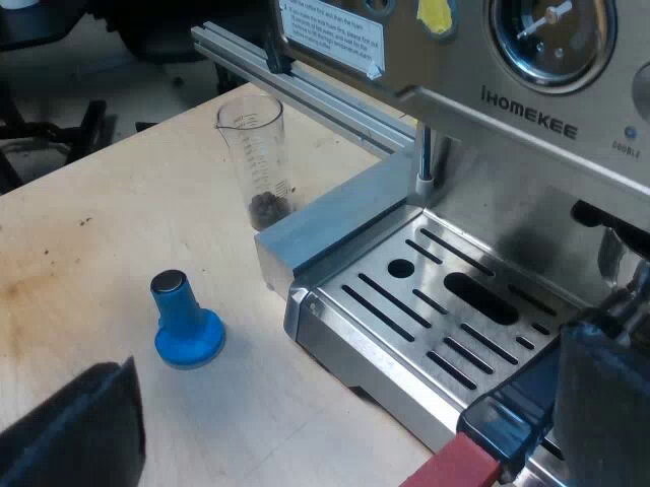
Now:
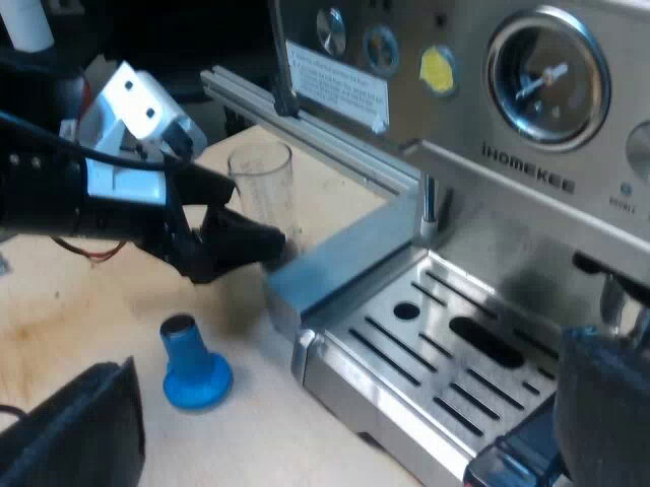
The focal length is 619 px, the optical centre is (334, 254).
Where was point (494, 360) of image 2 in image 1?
[488, 316]
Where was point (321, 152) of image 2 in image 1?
[314, 109]
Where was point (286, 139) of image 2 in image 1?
[279, 96]
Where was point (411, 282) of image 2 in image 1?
[406, 240]
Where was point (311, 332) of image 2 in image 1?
[304, 288]
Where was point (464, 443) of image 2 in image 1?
[457, 396]
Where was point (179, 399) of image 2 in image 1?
[171, 354]
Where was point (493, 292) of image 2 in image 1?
[489, 250]
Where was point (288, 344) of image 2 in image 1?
[281, 300]
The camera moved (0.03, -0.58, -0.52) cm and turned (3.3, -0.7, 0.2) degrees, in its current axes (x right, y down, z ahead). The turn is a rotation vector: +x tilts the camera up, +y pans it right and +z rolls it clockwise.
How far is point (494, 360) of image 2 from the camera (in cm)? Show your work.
Same point in image 1: (488, 316)
Lens distortion: small
With the camera's turn undone = (488, 316) rotated by (-3.3, 0.7, -0.2) degrees = (498, 352)
Disparity in y = 352 - 360 = -8 px, too small to triangulate
Depth by eye ≈ 40.5 cm
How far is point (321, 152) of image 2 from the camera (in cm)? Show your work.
Same point in image 1: (314, 109)
Lens distortion: small
With the camera's turn undone = (314, 109) rotated by (-3.3, 0.7, -0.2) degrees = (321, 146)
Disparity in y = 146 - 152 = -6 px, too small to triangulate
Depth by eye ≈ 69.6 cm
